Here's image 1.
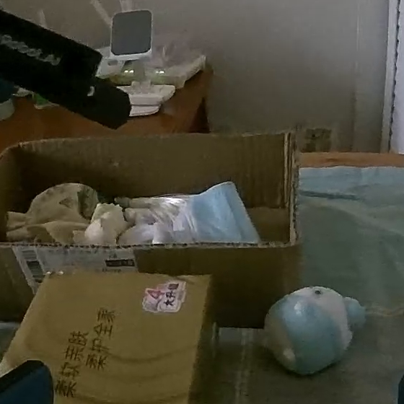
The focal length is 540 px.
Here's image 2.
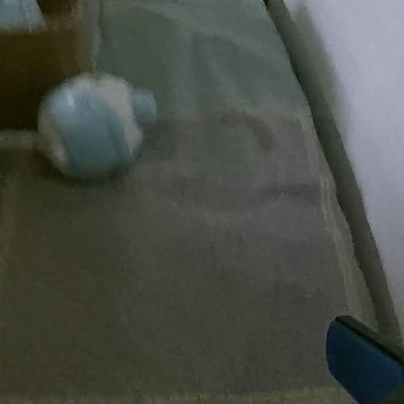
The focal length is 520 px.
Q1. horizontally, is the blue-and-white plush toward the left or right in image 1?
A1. Right.

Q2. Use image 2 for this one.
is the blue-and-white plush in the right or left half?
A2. Left.

